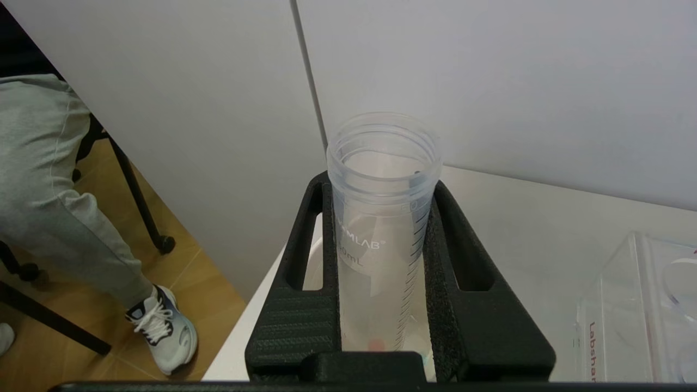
Input: Which has the lower depth value, the surface at 23,43 or the surface at 272,159? Format: JSON
Output: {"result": "surface at 272,159"}
Input: For this photo, is the surface at 408,32 or the surface at 20,369 closer to the camera? Format: JSON
Output: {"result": "surface at 408,32"}
Input: Say the depth of the surface at 171,302. Use inches. Format: JSON
Output: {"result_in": 41.2}
Input: How far apart are the surface at 20,369 and the surface at 196,126 in real space, point to point in inches? Format: JSON
Output: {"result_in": 44.7}
Input: Looking at this photo, what's the depth of the surface at 196,126 in inches? Format: JSON
Output: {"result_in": 18.8}
Input: what depth is the surface at 99,335 at
Use inches. Format: JSON
Output: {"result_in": 42.2}
